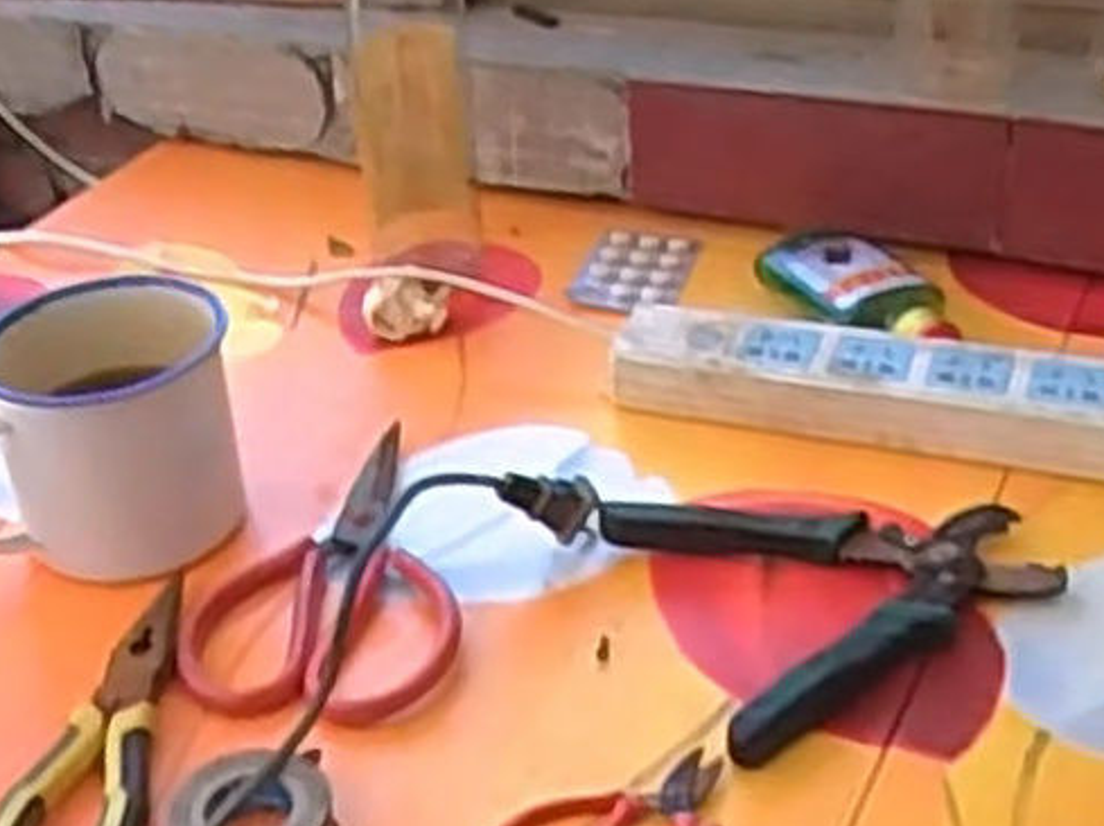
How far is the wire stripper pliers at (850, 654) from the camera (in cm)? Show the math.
Edges: (677, 640), (1068, 581)
Actual size across the view ≈ 15.4 cm
Apparent size = √((1068 − 677)² + (640 − 581)²) = 395 px
Focal length ≈ 1630 px
Distance = focal length × actual size ÷ apparent size = 1630 × 15.4 ÷ 395 = 63.5 cm
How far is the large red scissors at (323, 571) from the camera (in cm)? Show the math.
Edges: (176, 667), (400, 456)
Actual size across the view ≈ 12.9 cm
Apparent size = √((400 − 176)² + (667 − 456)²) = 308 px
Distance = focal length × actual size ÷ apparent size = 1630 × 12.9 ÷ 308 = 68.3 cm
